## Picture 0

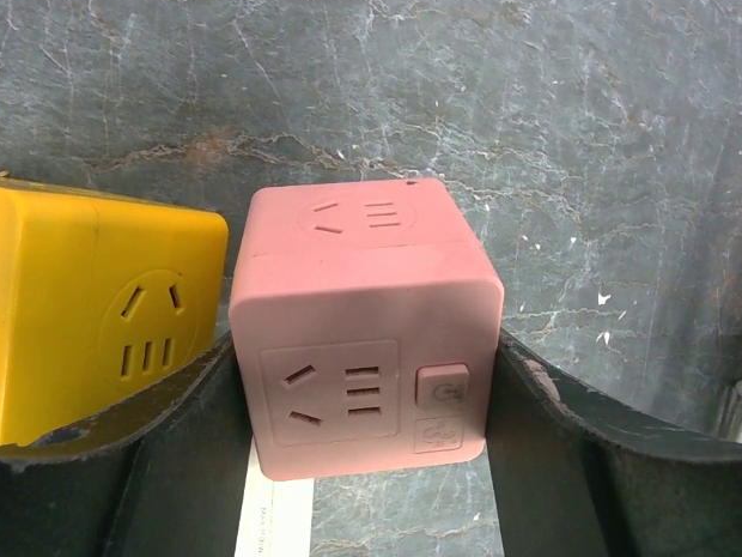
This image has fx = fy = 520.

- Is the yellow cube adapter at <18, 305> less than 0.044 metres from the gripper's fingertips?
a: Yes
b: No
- b: No
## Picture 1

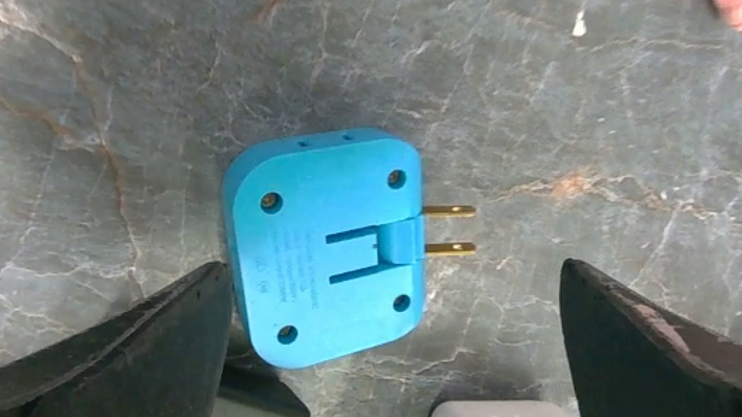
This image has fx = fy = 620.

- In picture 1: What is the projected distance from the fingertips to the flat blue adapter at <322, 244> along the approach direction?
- 0.017 metres.
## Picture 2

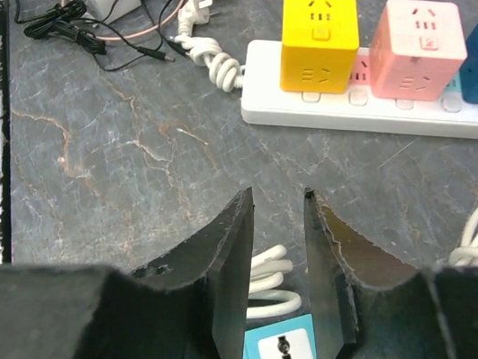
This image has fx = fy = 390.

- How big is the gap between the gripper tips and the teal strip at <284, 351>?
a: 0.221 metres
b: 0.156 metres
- b: 0.156 metres
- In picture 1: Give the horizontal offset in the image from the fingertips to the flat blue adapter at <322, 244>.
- Left: 0.019 metres.
